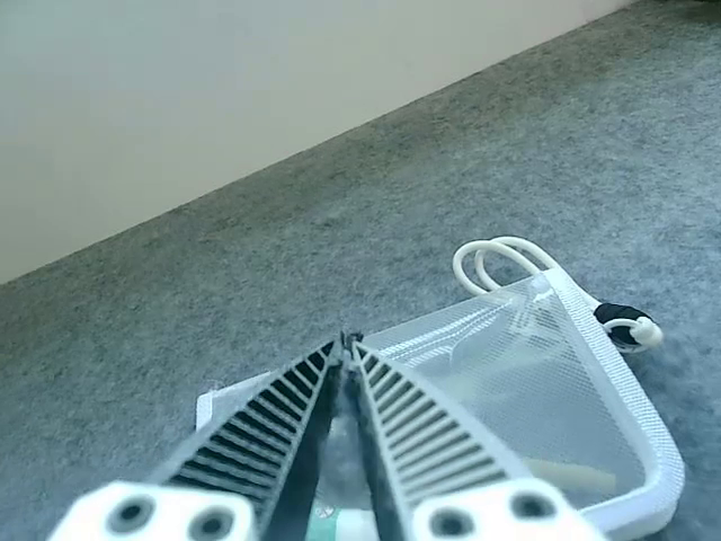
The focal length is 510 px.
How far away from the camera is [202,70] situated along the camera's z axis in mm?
425

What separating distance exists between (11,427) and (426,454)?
368mm

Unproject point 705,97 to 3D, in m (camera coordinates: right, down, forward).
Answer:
(0.274, -0.137, 0.404)

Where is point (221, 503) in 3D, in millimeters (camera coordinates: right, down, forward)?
(-20, 34, 75)

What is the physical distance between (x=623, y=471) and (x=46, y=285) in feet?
1.532

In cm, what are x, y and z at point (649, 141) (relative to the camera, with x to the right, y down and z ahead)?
(21.8, -9.7, 38.6)

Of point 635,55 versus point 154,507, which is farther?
point 635,55

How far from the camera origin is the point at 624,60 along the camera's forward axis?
476mm

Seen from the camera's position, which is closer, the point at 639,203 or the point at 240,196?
the point at 639,203

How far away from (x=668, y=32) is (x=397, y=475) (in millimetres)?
569

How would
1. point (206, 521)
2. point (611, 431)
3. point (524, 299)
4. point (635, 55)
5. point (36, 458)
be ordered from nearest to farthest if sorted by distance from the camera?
point (206, 521)
point (611, 431)
point (524, 299)
point (36, 458)
point (635, 55)

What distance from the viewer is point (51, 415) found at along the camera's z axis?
34.6cm

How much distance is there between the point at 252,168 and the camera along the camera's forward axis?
1.650 feet

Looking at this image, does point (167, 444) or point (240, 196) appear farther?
point (240, 196)

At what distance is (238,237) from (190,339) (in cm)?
10.8

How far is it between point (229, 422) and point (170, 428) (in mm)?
243

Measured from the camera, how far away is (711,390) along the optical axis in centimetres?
24.0

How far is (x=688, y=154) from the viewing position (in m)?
0.363

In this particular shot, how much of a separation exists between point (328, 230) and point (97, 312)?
19.8 cm

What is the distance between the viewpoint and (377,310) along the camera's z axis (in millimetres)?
334

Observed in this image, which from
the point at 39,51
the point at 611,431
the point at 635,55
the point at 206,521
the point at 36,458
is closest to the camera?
the point at 206,521

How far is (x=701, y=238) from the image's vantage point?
1.007ft

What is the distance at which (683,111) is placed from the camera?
39.9cm
